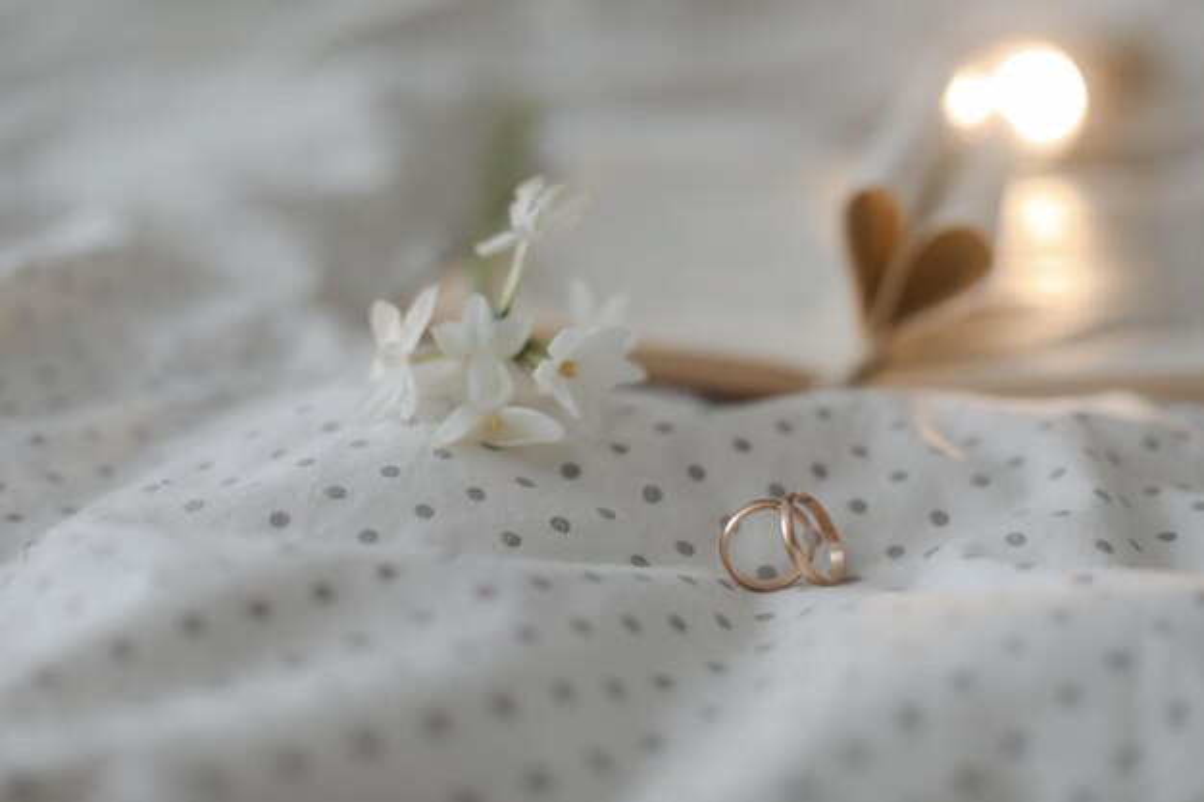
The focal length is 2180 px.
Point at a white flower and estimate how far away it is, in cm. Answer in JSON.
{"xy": [397, 356], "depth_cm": 51.3}
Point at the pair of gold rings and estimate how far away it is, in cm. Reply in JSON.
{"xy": [789, 537], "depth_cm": 49.7}
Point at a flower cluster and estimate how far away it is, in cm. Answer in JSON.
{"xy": [502, 349], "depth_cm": 50.9}
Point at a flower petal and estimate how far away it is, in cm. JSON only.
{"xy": [524, 427], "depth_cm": 50.8}
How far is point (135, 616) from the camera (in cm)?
43.6
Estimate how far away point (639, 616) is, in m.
0.467
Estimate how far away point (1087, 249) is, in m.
0.743
